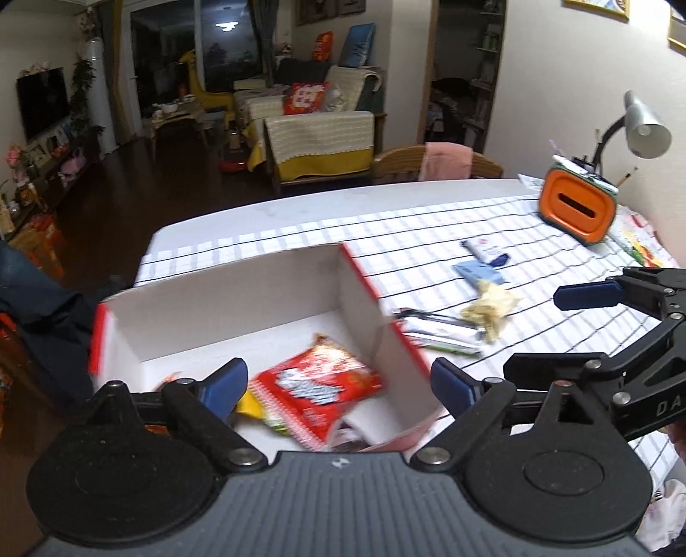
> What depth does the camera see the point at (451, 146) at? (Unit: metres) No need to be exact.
0.87 m
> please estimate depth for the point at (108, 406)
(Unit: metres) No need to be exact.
0.07 m
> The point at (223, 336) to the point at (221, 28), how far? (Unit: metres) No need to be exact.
4.81 m
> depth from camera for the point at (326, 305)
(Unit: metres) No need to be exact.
0.40 m
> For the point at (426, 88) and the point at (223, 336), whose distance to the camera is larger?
The point at (426, 88)
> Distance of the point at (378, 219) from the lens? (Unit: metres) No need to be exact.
0.59 m
